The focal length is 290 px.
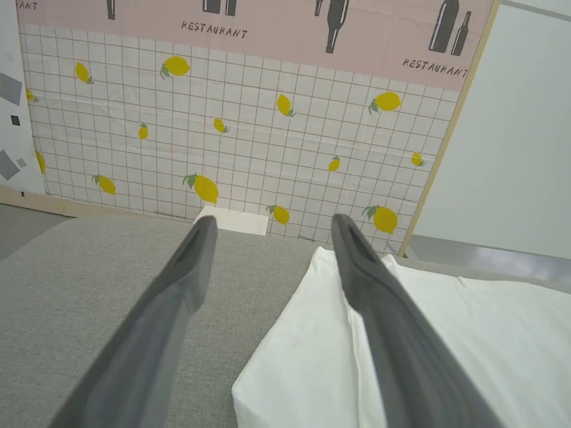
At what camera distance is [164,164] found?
0.88 m

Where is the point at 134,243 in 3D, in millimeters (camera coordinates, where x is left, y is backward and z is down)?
(202, -375, 39)

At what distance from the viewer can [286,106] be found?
0.80 metres

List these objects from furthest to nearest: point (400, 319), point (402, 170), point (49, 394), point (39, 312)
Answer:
1. point (402, 170)
2. point (39, 312)
3. point (49, 394)
4. point (400, 319)

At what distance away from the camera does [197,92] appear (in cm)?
78.2

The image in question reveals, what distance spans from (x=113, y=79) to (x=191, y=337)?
2.647 ft

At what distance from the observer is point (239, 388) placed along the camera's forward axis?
8.99 inches

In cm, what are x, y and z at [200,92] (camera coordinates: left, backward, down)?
(23.7, -78.2, -33.9)

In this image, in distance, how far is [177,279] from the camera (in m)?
0.08

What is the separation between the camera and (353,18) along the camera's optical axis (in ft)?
2.31

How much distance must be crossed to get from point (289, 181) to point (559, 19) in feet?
3.03

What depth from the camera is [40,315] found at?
0.25 meters

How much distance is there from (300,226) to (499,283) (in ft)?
1.93

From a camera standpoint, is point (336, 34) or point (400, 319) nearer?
point (400, 319)

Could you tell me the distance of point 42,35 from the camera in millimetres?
708

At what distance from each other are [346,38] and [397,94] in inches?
7.74

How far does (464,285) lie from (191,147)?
746 millimetres

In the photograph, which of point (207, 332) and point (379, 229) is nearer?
point (207, 332)

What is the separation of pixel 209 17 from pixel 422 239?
103.7 centimetres

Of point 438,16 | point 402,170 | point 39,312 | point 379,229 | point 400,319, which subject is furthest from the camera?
point 379,229

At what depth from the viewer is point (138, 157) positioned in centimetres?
86.8

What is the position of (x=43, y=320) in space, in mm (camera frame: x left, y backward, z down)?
(222, -248, 99)

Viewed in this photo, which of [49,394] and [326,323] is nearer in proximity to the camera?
[49,394]
